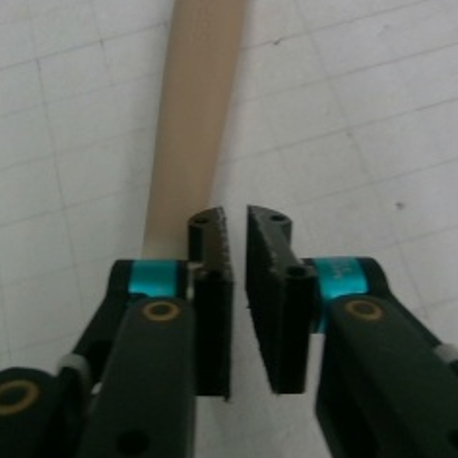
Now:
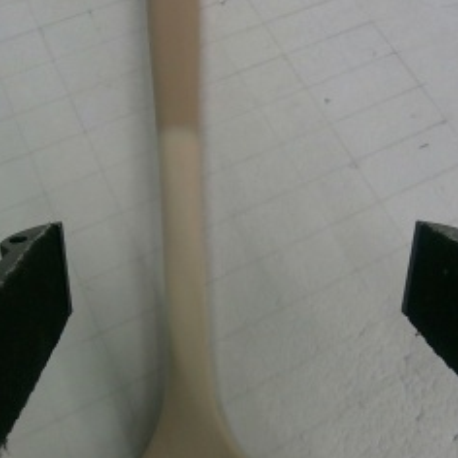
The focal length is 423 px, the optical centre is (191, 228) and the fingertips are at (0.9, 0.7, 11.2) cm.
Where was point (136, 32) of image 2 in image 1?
[153, 76]
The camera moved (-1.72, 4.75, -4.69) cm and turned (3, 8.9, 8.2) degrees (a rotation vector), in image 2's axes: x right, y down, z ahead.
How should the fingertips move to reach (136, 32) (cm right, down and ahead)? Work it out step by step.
Same point in image 1: (153, 76)
Lens distortion: small
With the camera's turn undone = (153, 76) rotated by (-3, -8.9, -8.2) degrees = (66, 108)
Shift in y = 108 − 32 = 76 px
Pixels from centre = 108 − 228 = -120 px
Depth = (focal length × move down − pixels from centre × move ahead) / shift = (423 × 4.75 − (-120) × (-4.69)) / 76 = (2009.25 − 562.8) / 76 = 1446.45 / 76 = 19.0 cm
Right of the camera = (x − centre x) × depth / focal length = (136 − 191) × 19.0 / 423 = -2.5 cm
Down from the camera = (y − centre y) × depth / focal length = (32 − 228) × 19.0 / 423 = -8.8 cm
Offset = (right, down, depth) − fingertips = (-2.5, -8.8, 19.0) − (0.9, 0.7, 11.2) = (-3.4, -9.5, 7.8) cm
If I closed now, would that point be between the fingertips? no
